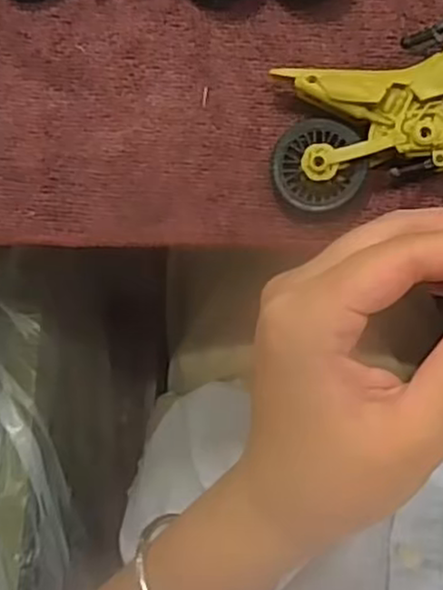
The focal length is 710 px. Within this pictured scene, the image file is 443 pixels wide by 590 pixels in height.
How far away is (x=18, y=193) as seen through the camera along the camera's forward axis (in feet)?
0.994

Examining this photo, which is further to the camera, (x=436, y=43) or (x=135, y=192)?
(x=135, y=192)

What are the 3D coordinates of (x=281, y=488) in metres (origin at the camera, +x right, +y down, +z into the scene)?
(0.018, 0.058, 0.215)

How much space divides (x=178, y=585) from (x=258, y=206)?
0.143m

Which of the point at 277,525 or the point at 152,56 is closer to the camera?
the point at 277,525

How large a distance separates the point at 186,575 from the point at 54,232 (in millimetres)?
144

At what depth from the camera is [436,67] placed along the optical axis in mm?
256

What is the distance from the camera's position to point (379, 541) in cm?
33.0

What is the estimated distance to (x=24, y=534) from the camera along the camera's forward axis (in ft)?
1.353

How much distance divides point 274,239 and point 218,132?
5.0 centimetres

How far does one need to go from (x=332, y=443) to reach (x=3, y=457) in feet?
0.866

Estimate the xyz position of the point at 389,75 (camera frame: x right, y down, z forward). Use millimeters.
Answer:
(64, -83, 261)

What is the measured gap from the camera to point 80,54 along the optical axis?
30.0 cm

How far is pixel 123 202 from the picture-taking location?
29.4cm

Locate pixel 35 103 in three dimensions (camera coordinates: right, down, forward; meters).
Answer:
(-0.079, -0.083, 0.304)

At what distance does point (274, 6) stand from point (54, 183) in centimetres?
11.9

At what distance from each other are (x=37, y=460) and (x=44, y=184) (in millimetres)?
186

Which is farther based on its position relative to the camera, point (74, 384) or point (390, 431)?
point (74, 384)

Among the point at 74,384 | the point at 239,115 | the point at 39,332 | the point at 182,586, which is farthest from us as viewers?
the point at 74,384

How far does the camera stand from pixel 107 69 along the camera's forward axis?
29.7 cm

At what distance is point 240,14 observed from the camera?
0.948ft

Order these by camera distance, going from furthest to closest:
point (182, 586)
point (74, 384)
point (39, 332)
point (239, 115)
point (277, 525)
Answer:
point (74, 384)
point (39, 332)
point (239, 115)
point (182, 586)
point (277, 525)

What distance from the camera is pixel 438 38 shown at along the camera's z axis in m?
0.262
